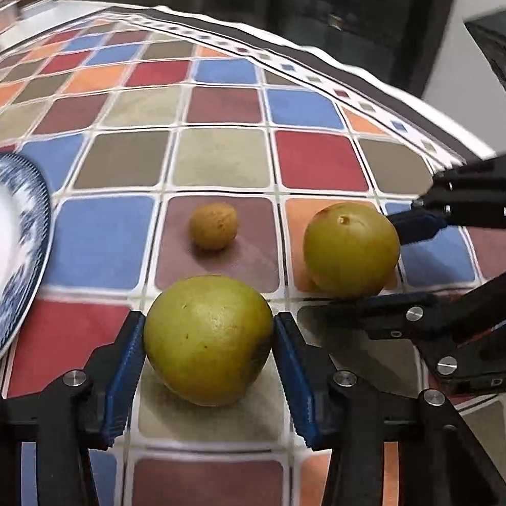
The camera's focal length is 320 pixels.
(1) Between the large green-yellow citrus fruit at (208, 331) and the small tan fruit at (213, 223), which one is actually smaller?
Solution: small tan fruit
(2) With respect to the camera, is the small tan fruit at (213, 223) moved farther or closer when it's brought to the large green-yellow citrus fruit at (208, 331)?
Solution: closer
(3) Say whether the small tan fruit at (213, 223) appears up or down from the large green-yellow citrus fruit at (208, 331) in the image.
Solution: up
